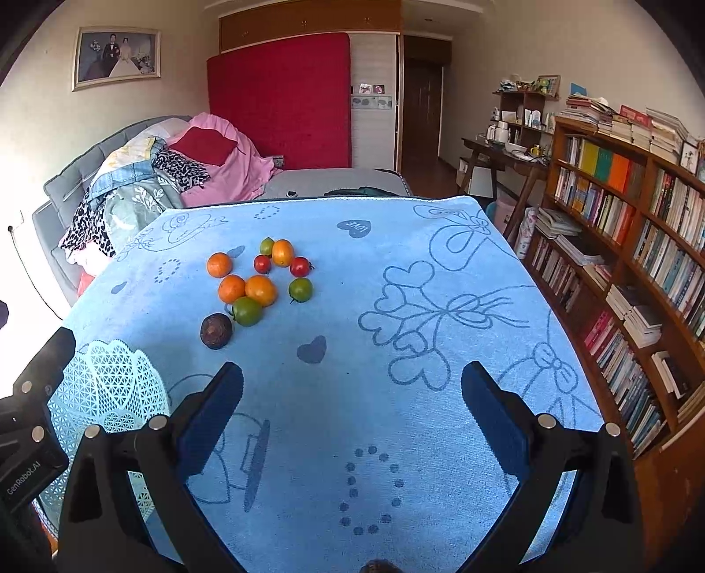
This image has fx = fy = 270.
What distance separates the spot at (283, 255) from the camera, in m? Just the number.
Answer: 0.382
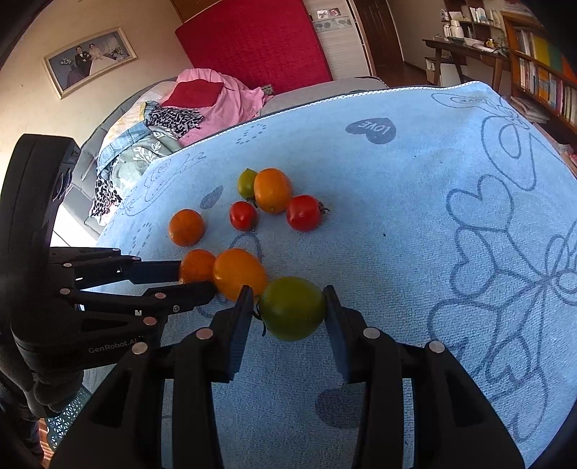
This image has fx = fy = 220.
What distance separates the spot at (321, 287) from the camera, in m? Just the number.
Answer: 0.145
